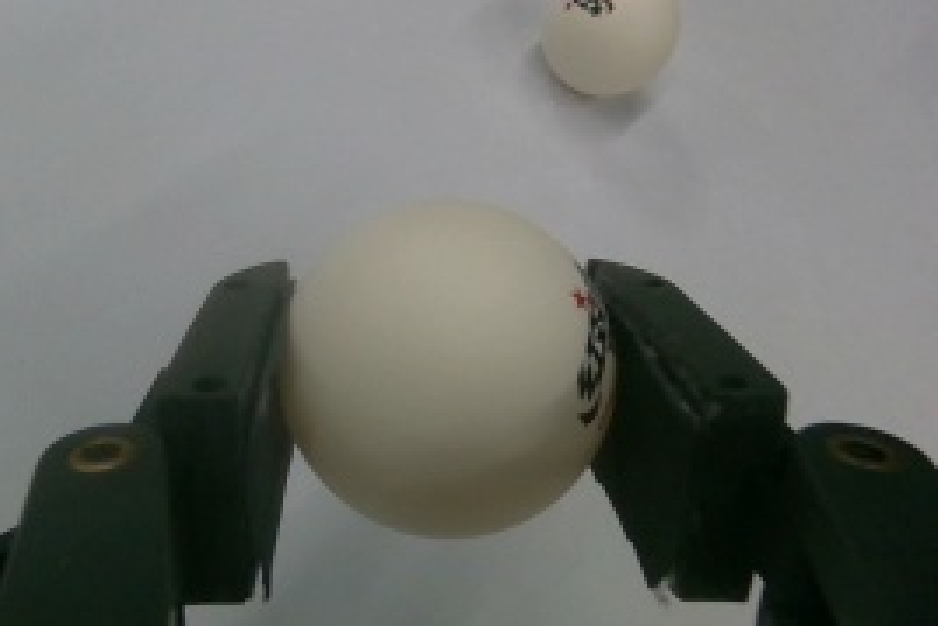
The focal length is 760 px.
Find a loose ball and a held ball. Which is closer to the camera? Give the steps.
Loose ball: pixel (610, 22), depth ≈ 21.0 cm
Held ball: pixel (446, 372), depth ≈ 6.6 cm
Comparison: 6.6 < 21.0
Answer: held ball
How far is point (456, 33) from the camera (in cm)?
24.0
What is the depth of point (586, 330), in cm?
7.1
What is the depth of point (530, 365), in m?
0.067
